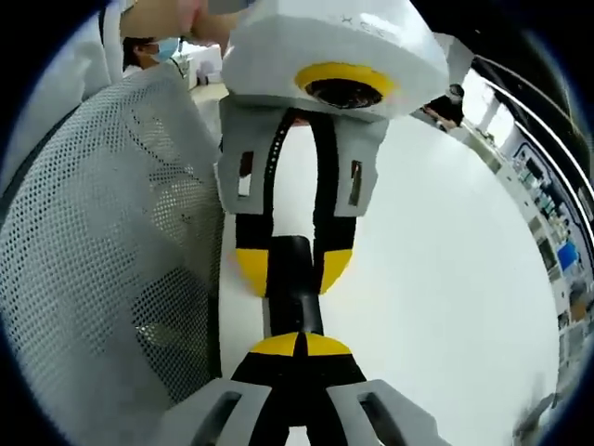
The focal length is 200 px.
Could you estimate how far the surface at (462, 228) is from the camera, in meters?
Its depth is about 0.254 m.
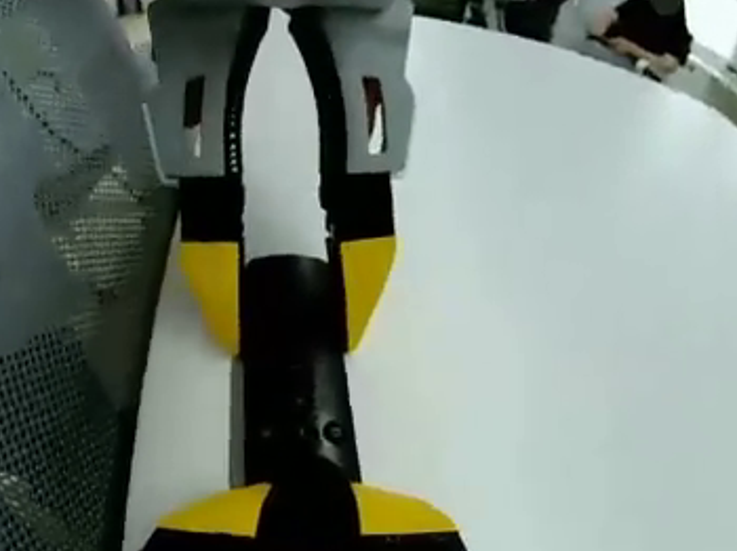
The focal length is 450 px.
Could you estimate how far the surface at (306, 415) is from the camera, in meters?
Its depth is about 0.153 m.
